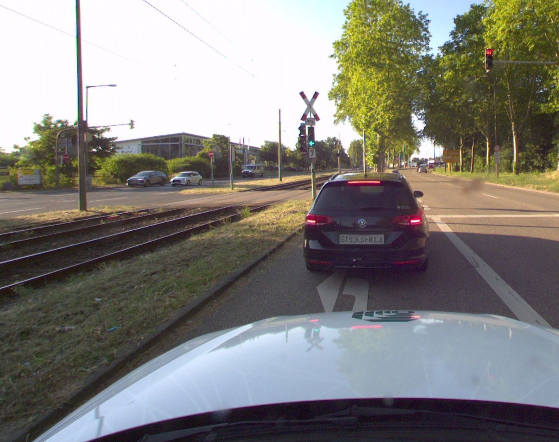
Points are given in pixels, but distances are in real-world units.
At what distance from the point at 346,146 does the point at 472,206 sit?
15421mm

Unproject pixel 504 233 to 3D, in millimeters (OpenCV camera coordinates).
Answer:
(4949, 359, 7836)

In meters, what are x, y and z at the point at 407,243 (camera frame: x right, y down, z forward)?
(1.59, 0.31, 4.75)

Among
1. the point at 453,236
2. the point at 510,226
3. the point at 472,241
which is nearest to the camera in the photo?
the point at 472,241

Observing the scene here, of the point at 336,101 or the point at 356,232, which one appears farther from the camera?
the point at 336,101

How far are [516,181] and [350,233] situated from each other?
25935 millimetres

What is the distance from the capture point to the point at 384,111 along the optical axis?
32154 millimetres

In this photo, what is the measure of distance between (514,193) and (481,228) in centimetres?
1267

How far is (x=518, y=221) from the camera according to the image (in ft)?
30.0

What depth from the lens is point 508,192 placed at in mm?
19340

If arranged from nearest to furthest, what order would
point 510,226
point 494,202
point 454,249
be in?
point 454,249, point 510,226, point 494,202

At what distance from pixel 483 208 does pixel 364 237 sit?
967cm

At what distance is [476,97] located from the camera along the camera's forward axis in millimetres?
48949

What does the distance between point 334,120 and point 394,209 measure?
59455mm

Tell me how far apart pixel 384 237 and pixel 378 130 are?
37119mm

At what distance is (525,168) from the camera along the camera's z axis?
155 feet

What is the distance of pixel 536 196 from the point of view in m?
16.5

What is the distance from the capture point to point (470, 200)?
15328 millimetres

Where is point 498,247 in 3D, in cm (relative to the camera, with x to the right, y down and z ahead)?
(395, 56, 651)

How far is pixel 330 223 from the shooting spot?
16.1 feet

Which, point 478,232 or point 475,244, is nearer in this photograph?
point 475,244

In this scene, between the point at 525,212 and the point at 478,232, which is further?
the point at 525,212

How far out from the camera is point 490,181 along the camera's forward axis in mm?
30416
